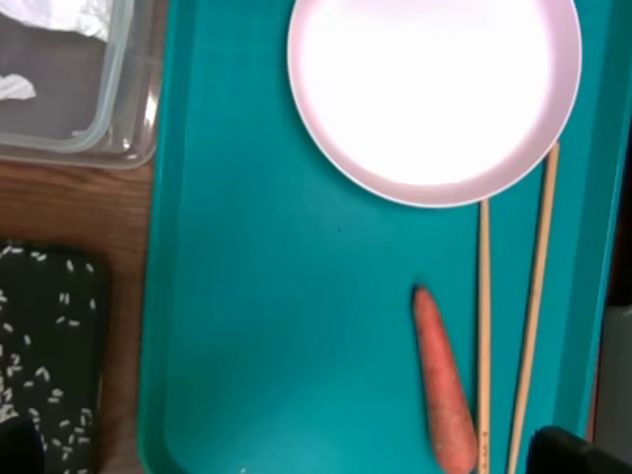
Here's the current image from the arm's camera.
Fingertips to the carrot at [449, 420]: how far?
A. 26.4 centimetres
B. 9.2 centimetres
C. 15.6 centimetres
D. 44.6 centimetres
A
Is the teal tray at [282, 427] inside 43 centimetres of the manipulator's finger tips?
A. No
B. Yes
B
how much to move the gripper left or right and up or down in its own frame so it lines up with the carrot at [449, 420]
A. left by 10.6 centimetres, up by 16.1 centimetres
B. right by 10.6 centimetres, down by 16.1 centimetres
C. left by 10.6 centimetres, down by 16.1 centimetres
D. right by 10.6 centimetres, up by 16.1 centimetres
B
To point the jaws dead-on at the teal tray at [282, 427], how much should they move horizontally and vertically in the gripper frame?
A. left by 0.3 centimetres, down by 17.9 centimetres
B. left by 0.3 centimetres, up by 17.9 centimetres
A
